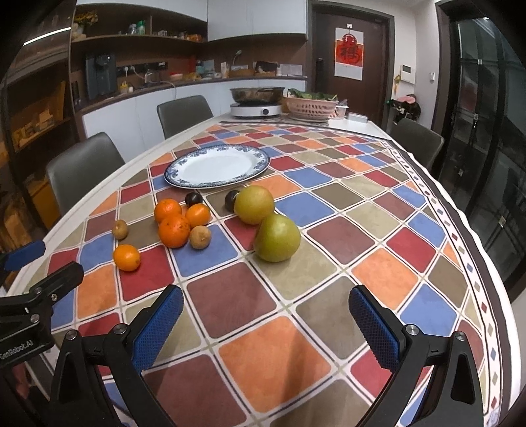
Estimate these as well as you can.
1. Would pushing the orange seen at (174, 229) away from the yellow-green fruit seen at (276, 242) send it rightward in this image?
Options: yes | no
no
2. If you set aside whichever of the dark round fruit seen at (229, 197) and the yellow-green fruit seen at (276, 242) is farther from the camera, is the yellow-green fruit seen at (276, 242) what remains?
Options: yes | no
yes
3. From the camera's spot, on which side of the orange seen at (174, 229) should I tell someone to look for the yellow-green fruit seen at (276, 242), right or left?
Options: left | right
right
